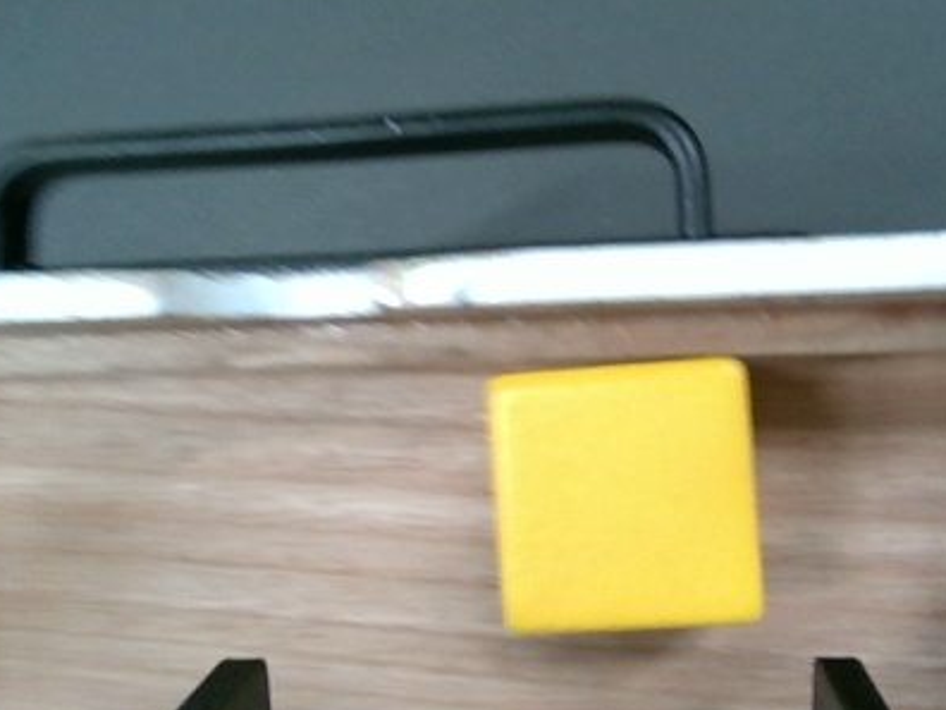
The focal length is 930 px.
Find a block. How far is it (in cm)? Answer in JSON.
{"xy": [622, 462], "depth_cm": 17.9}
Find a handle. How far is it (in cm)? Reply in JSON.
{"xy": [34, 168], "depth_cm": 21.1}
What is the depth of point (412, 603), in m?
0.233
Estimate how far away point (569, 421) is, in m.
0.180
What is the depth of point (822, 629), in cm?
21.6
